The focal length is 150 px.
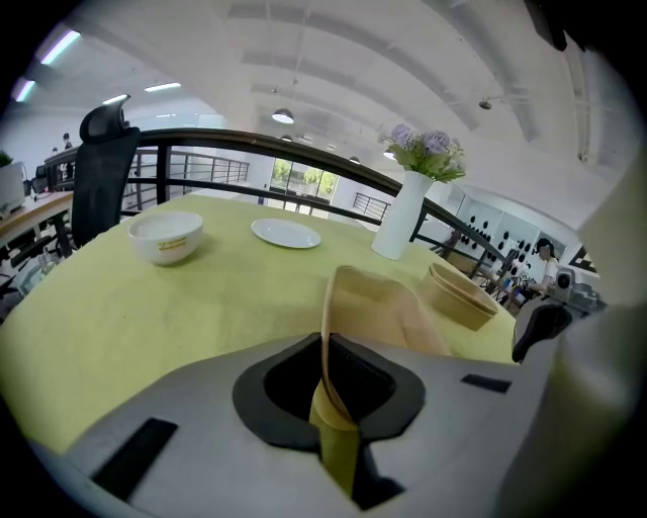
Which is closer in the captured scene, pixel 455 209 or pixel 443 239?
pixel 443 239

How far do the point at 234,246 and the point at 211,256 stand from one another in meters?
0.04

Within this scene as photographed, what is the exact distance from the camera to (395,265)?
14.76 inches

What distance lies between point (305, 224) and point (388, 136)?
0.32 metres

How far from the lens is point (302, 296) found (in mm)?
183

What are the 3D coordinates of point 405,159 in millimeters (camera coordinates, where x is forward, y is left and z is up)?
(304, -198, 239)

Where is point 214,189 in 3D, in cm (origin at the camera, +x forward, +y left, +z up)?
(55.4, 47.8, 30.3)

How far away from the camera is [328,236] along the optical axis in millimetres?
405

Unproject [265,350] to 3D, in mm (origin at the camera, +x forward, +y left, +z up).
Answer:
(76, 33, -52)

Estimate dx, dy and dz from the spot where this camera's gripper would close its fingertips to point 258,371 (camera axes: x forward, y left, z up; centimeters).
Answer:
(-5.3, 3.8, 0.2)

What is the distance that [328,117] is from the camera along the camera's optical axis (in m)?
3.48

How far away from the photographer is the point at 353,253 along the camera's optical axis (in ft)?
1.16

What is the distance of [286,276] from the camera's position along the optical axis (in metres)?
0.21

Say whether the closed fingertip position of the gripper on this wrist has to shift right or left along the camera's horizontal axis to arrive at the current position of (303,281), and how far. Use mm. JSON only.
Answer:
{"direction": "left", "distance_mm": 36}

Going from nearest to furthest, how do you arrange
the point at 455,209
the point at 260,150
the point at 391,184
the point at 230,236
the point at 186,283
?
the point at 186,283 < the point at 230,236 < the point at 260,150 < the point at 391,184 < the point at 455,209

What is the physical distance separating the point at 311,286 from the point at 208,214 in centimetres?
30.8

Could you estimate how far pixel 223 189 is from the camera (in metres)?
0.56

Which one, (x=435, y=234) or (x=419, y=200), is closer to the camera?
(x=419, y=200)

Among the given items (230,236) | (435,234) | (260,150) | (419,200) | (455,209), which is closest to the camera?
(230,236)

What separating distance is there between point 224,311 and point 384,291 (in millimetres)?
187

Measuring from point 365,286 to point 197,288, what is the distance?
0.655ft

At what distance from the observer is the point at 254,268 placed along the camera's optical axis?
0.654 ft

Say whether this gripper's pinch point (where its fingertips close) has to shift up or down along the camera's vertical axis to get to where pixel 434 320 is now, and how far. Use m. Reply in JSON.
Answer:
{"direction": "down", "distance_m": 0.050}

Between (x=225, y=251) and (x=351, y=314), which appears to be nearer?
(x=351, y=314)

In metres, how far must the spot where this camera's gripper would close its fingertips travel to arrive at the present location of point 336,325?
0.05

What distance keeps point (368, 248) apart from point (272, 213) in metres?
0.30

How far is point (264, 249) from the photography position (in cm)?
25.0
